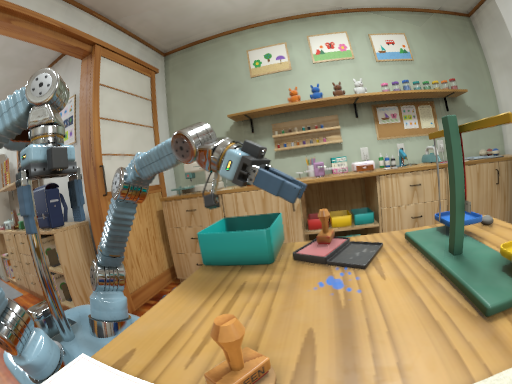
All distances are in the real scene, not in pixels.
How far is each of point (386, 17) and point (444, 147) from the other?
1390mm

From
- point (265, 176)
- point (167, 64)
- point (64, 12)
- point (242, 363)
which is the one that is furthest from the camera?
point (167, 64)

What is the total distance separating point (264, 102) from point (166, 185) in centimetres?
123.1

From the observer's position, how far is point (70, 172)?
32.6cm

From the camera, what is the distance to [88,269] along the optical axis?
5.145 feet

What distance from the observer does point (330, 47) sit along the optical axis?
1.911m

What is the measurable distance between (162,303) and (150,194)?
6.009ft

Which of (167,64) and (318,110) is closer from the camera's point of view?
(318,110)

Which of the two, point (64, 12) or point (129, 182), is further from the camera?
point (64, 12)

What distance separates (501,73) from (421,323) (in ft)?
9.324

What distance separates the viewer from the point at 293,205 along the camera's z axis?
1.637 meters

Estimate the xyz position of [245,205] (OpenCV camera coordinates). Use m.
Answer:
(-0.076, 0.097, 1.754)

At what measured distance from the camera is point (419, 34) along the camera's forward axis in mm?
1671

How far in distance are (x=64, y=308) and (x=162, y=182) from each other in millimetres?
1498

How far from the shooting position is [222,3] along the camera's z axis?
164.4 cm

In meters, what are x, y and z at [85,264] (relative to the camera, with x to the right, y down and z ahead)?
(-1.353, 0.575, 1.550)

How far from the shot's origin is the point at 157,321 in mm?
271

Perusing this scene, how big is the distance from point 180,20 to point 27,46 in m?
1.522

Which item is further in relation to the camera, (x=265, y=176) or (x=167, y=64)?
(x=167, y=64)

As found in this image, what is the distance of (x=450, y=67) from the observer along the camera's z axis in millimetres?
1634

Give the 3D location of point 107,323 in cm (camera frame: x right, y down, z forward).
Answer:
(-47.2, 41.8, 59.7)

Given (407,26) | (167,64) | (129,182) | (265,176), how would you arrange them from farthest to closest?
(167,64) → (407,26) → (129,182) → (265,176)

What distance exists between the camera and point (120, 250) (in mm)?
681
